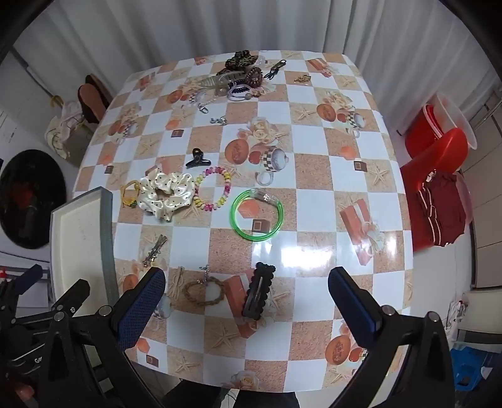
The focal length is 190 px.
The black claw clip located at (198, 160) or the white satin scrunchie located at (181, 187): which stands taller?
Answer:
The white satin scrunchie.
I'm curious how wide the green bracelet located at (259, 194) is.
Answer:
8.0 cm.
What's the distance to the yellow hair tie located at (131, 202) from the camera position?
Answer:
30.9 cm.
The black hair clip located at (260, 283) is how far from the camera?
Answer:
25.4 cm.
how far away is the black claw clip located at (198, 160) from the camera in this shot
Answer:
30.8 cm.
